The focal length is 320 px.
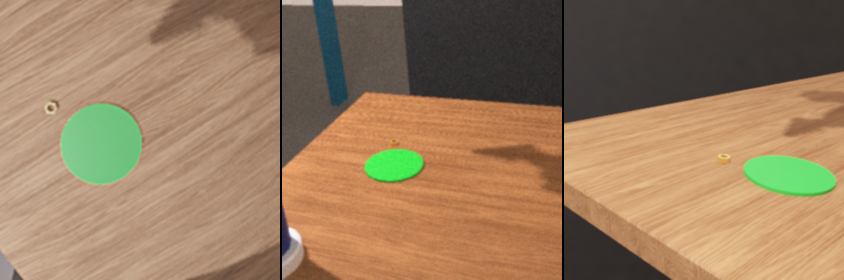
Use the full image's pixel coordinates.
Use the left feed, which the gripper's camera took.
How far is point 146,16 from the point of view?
36.6 centimetres

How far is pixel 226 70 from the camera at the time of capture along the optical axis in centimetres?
40.0

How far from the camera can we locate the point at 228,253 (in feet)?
1.470

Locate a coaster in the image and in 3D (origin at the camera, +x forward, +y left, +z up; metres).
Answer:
[100,143], at (0.373, 0.046, -0.005)

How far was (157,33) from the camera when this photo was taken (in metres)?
0.372

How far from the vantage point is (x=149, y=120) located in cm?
38.6

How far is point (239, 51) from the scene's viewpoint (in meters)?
0.400

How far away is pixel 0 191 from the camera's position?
0.357 meters

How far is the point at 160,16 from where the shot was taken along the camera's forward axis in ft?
1.212
